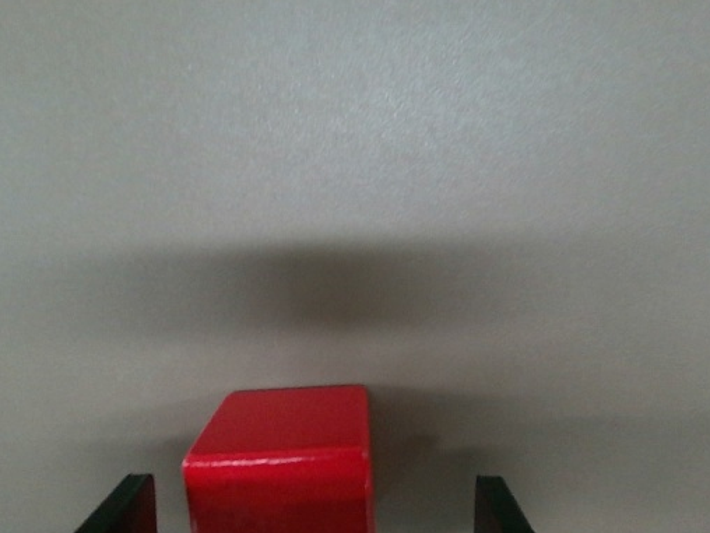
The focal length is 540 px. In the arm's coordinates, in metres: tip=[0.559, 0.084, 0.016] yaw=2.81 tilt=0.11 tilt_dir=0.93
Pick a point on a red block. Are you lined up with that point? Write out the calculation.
Red block: pixel (280, 498)
Going straight down, the gripper lands at: (317, 488)
Gap right in the picture ≈ -0.005 m
Gap up in the picture ≈ 0.018 m
Picture right, in the arm's axes = (cos(yaw), sin(yaw)) = (cos(2.81), sin(2.81)) = (-0.946, 0.326)
Picture up, in the arm's axes = (-sin(yaw), cos(yaw)) = (-0.326, -0.946)
Move = gap right × picture right + gap up × picture up = -0.005 × (-0.946, 0.326) + 0.018 × (-0.326, -0.946) = (-0.001, -0.019) m
Goal = tip + move = (0.559, 0.084) + (-0.001, -0.019) = (0.558, 0.065) m
Distance to move = √((-0.001)² + (-0.019)²) = 0.019 m
Lined up (within 0.02 m)? 0.019 < 0.02, so yes
